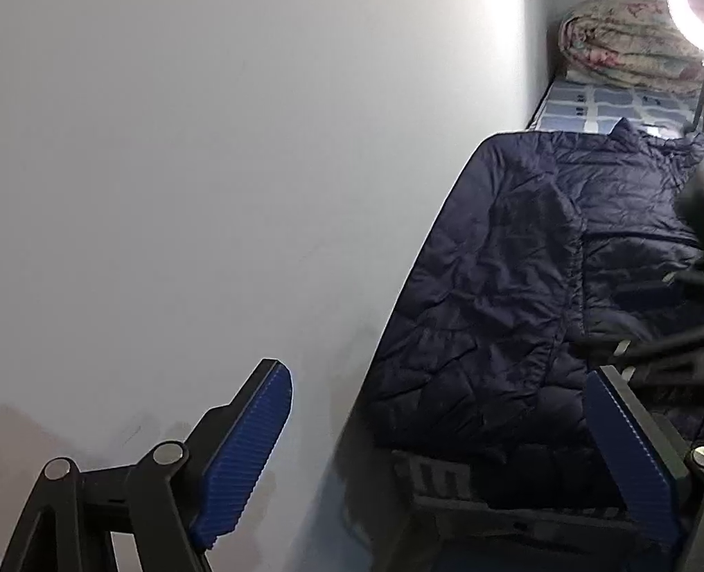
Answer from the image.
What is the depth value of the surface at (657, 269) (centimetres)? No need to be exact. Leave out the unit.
38
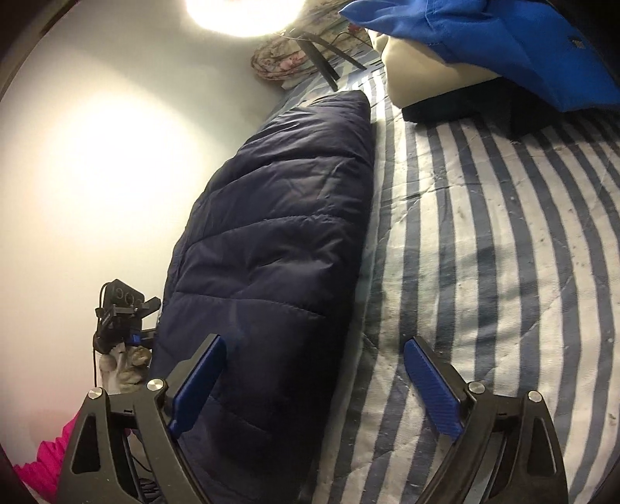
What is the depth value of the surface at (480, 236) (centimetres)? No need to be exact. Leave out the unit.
10
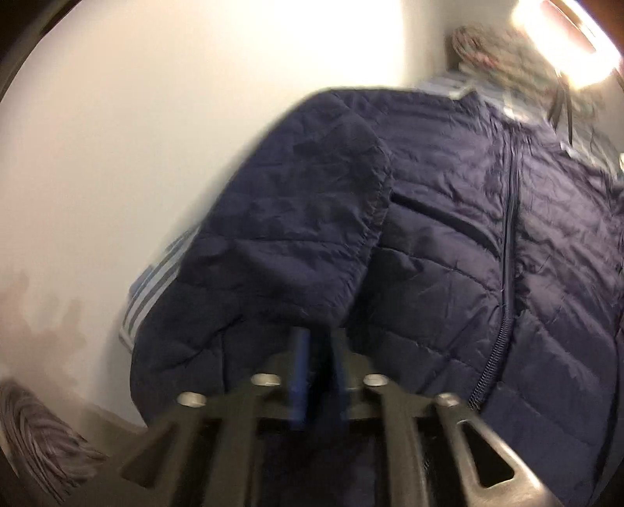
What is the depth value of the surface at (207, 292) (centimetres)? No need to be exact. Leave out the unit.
16
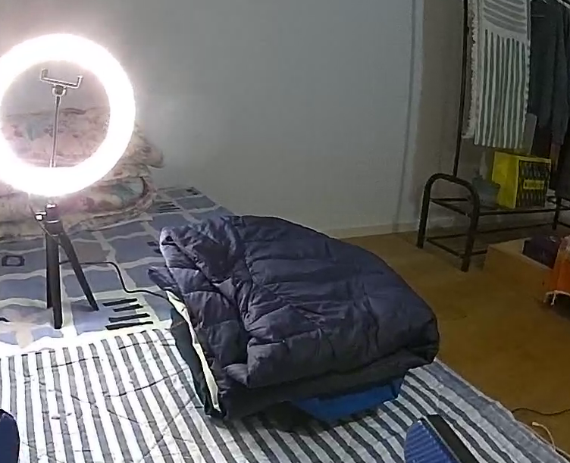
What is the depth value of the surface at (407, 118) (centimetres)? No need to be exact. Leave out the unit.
225
